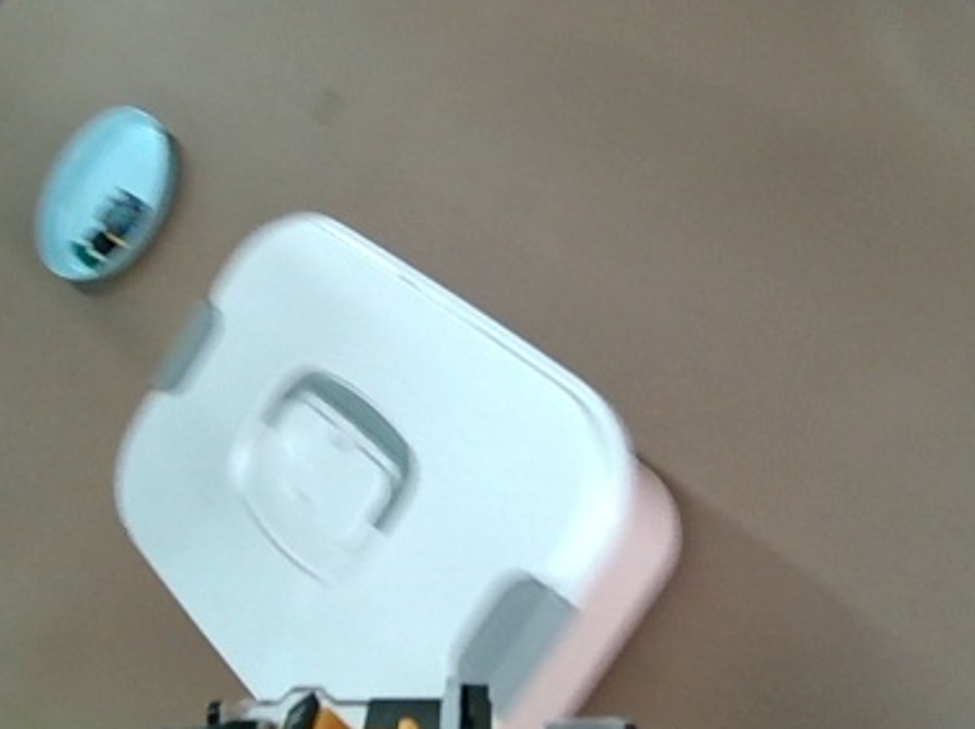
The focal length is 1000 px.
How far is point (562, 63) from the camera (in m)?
0.749
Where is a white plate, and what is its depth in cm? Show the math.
Position in the image: (117, 166)
Edge pixels: (65, 278), (147, 114)
Apparent span = sqrt((147 - 65)^2 + (278 - 114)^2) = 183 px
Real span: about 18.2 cm
Distance from the camera = focal length * real span / apparent span = 1000 * 18.2 / 183 = 99.5 cm
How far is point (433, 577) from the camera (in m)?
0.493
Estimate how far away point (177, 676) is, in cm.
78.5
